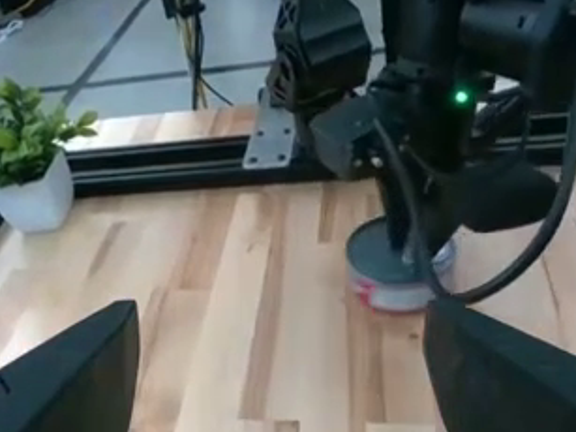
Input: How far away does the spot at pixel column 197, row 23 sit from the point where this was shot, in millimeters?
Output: 1089
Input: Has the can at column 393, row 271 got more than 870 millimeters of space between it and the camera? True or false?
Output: False
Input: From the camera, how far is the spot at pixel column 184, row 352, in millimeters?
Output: 478
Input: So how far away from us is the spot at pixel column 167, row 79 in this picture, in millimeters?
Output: 3056
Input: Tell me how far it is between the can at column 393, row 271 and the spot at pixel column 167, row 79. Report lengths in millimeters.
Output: 2769
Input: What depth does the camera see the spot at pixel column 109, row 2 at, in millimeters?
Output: 4292
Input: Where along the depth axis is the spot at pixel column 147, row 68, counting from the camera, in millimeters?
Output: 3220
